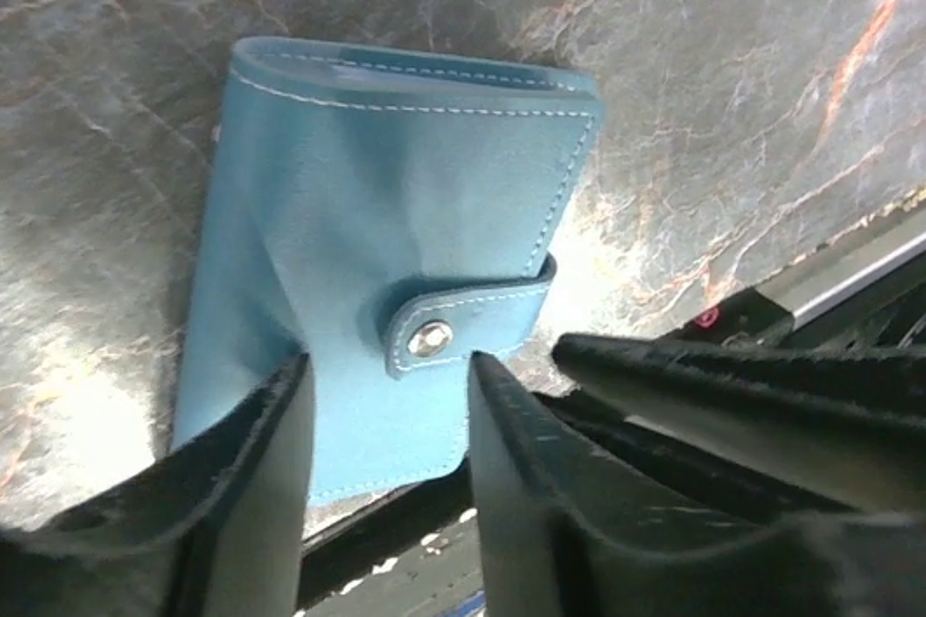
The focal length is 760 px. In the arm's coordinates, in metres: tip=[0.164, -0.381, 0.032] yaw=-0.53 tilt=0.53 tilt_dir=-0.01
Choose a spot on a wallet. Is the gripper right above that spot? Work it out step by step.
Wallet: at (382, 225)
Where the gripper would land: (378, 358)
Gap right in the image: about 0.001 m
Gap up in the image: about 0.032 m
Image right, in the arm's axes = (cos(yaw), sin(yaw)) = (cos(-0.53), sin(-0.53)) = (0.863, -0.506)
Image up, in the arm's axes = (-sin(yaw), cos(yaw)) = (0.506, 0.863)
Move = gap right * image right + gap up * image up = 0.001 * (0.863, -0.506) + 0.032 * (0.506, 0.863) = (0.017, 0.027) m
Goal = tip + move = (0.164, -0.381) + (0.017, 0.027) = (0.181, -0.354) m
Length of the move = sqrt(0.017^2 + 0.027^2) = 0.032 m
Lined up (within 0.02 m)? 0.032 >= 0.02, so no
